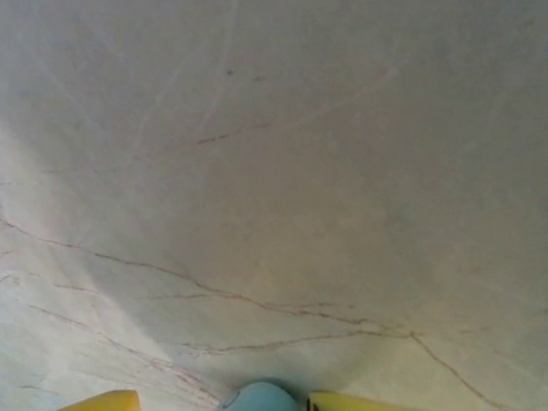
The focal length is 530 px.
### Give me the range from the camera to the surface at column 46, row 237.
roughly 0.097 m

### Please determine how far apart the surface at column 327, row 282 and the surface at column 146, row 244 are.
roughly 0.031 m

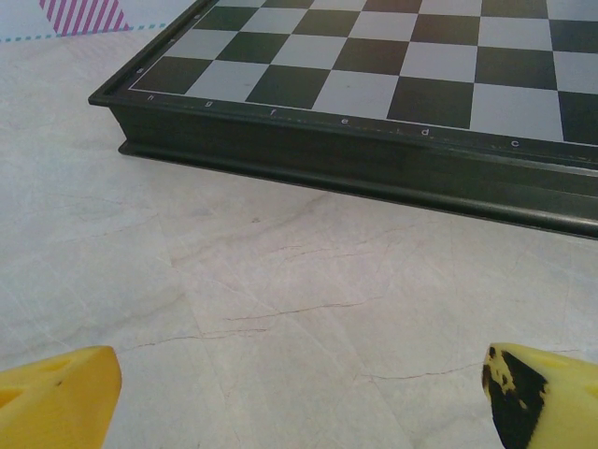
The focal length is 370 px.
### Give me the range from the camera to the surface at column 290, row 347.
roughly 0.161 m

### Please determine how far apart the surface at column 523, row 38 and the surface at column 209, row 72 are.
roughly 0.193 m

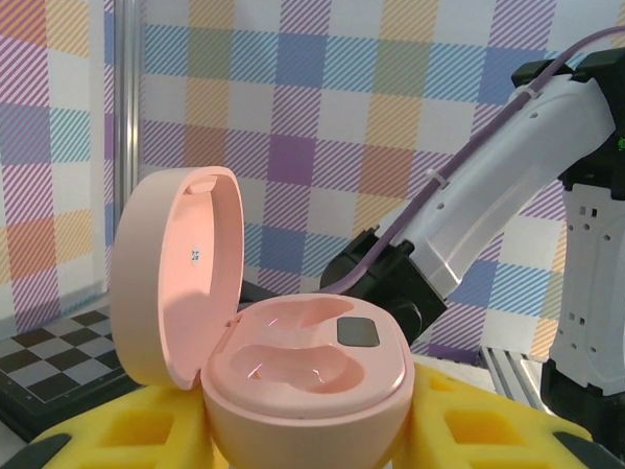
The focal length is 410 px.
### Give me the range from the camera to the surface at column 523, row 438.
roughly 0.061 m

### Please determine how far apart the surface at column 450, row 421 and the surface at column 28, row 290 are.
roughly 0.762 m

